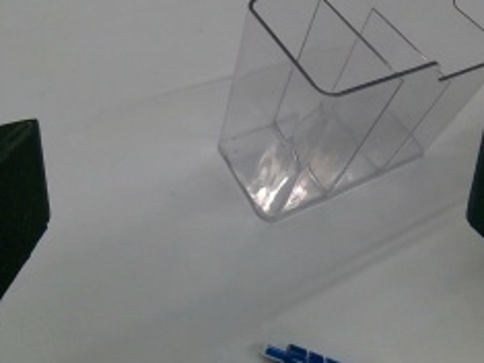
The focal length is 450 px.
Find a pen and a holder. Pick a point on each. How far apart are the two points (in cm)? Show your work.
Pen: pixel (318, 359), depth ≈ 19.6 cm
Holder: pixel (349, 110), depth ≈ 17.7 cm
Offset across the image ≈ 10.9 cm
Depth offset = 19.6 - 17.7 = 1.9 cm
Distance = sqrt(offset across the image^2 + depth offset^2) = sqrt(10.9^2 + 1.9^2) = 11.1 cm
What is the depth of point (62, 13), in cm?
31.9
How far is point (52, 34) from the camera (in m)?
0.304
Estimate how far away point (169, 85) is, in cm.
29.2
